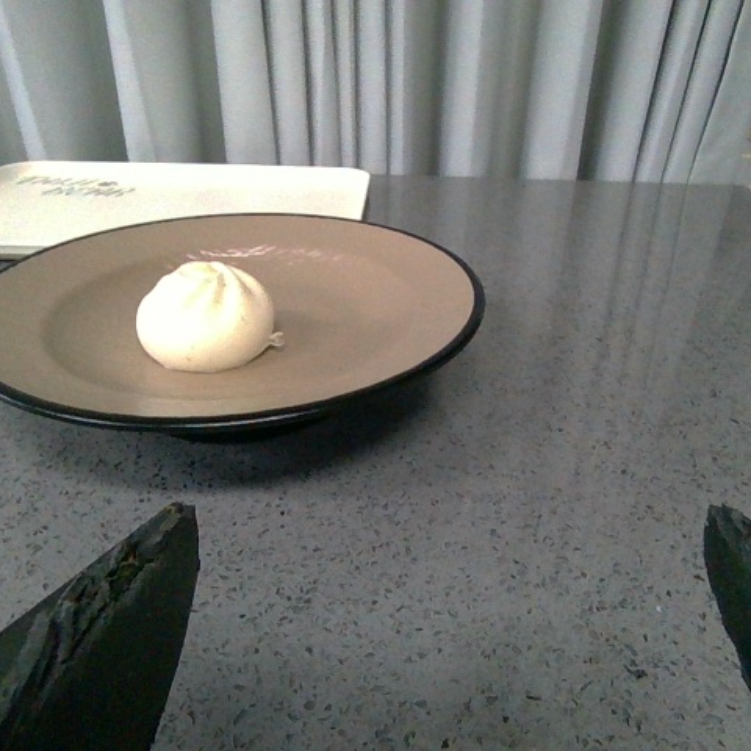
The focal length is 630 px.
- Judging by the photo, are the gripper fingertips left of the cream-white bun or right of it?
- right
- The cream-white bun doesn't move. Which way, right or left, does the plate at pixel (x=377, y=304) need to travel in the image to reach it?
- left
- If the camera-carrying gripper advances 13 centimetres, do the fingertips travel past the point even with the plate at pixel (x=377, y=304)? (yes/no)
- no
- Would the fingertips stop short of being level with the cream-white bun if the gripper moved 20 centimetres the way it points? (yes/no)
- no
